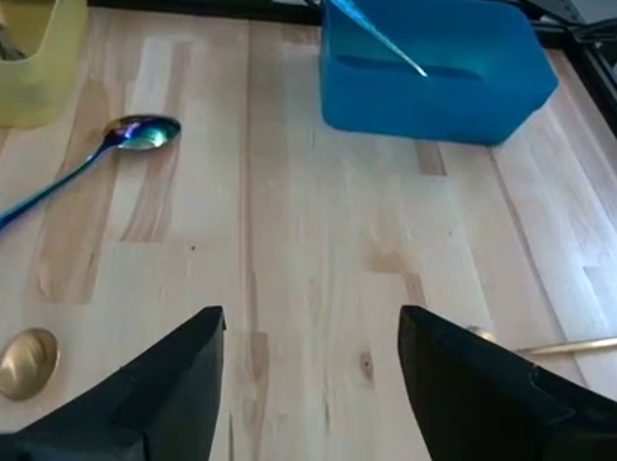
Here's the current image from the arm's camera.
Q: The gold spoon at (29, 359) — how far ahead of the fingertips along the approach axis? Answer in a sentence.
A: For the fingertips to be even with the gold spoon at (29, 359), the arm must advance 13.6 centimeters.
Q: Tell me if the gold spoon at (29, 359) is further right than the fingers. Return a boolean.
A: False
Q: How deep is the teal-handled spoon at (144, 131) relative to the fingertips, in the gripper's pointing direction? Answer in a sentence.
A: The forward offset of the teal-handled spoon at (144, 131) from the gripper's fingertips along the gripper's axis is 28.4 centimeters.
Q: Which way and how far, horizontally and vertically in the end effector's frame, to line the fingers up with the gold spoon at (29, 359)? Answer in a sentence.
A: Move the gripper 14.9 centimeters to the left and 9.9 centimeters down.
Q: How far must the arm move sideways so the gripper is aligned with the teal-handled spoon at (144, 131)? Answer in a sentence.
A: The TCP must translate sideways to align with the teal-handled spoon at (144, 131), by 11.2 centimeters to the left.
